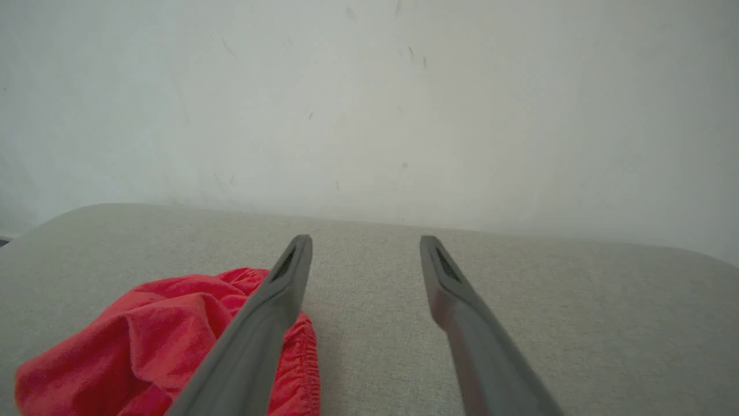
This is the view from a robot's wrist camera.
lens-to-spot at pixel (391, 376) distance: 212 mm
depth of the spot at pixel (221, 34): 417 mm
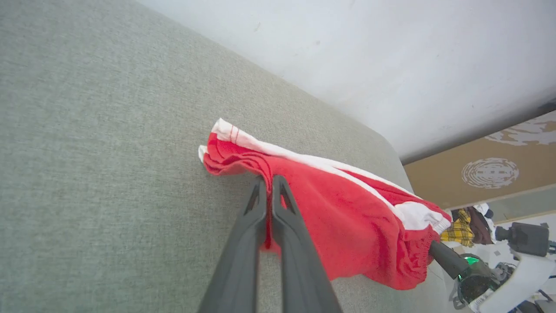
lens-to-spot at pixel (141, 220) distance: 141 mm
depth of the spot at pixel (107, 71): 173 mm
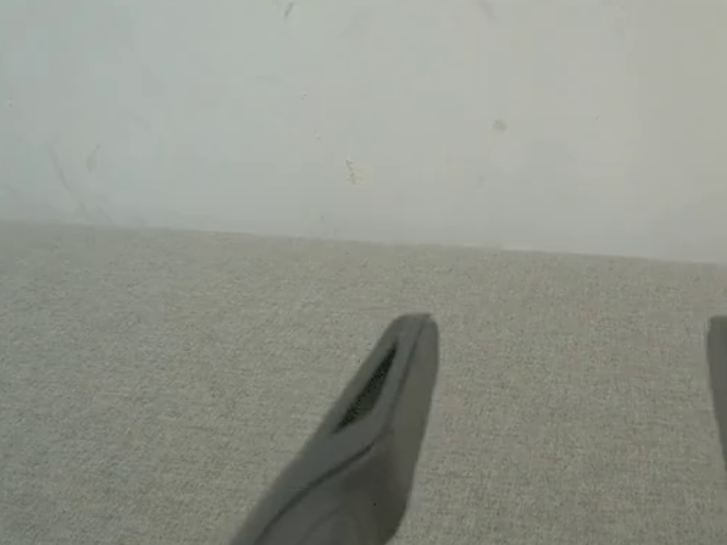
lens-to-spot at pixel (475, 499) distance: 267 mm
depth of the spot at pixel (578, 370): 325 mm
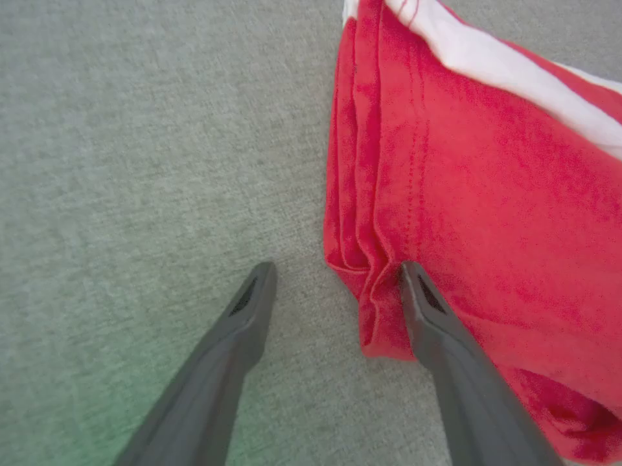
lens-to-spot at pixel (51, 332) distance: 92 mm
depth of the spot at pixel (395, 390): 102 mm
